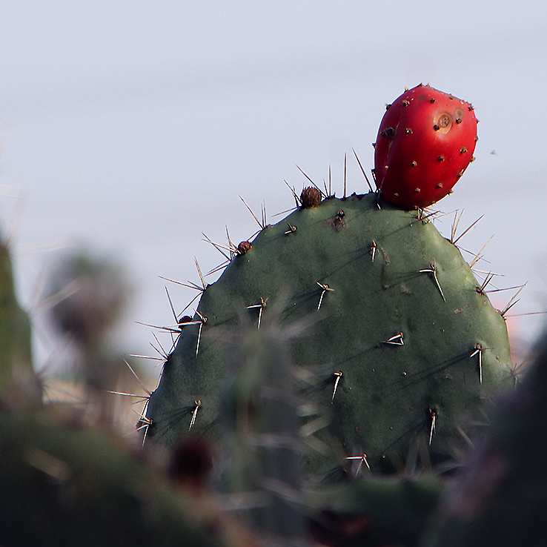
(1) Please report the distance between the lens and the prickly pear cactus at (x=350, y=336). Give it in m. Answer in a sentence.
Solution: In this image, the depth of the prickly pear cactus at (x=350, y=336) is roughly 0.774 meters.
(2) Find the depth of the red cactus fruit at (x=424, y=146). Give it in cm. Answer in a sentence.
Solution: The red cactus fruit at (x=424, y=146) lies at roughly 78.5 centimeters from the camera.
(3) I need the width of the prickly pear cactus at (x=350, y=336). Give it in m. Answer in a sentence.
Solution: The prickly pear cactus at (x=350, y=336) has a width of 0.161 meters.
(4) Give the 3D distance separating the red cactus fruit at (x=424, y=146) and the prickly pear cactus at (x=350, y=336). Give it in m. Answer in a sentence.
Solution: The Euclidean distance from the red cactus fruit at (x=424, y=146) to the prickly pear cactus at (x=350, y=336) measures 0.101 meters.
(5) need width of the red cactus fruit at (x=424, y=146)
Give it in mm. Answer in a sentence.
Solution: The red cactus fruit at (x=424, y=146) has a width of 48 millimeters.
